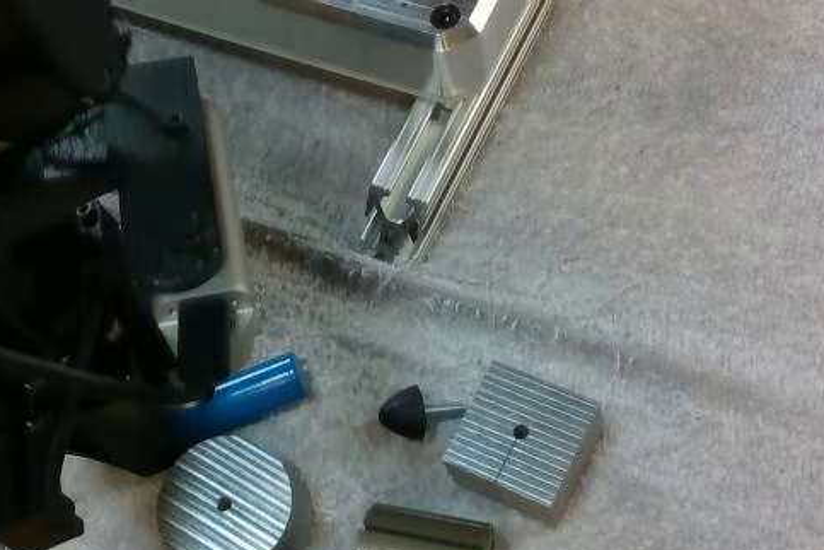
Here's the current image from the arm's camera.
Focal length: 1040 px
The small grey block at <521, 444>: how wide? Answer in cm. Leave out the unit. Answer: 4.2
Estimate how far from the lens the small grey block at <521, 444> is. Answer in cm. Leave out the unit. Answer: 33.9
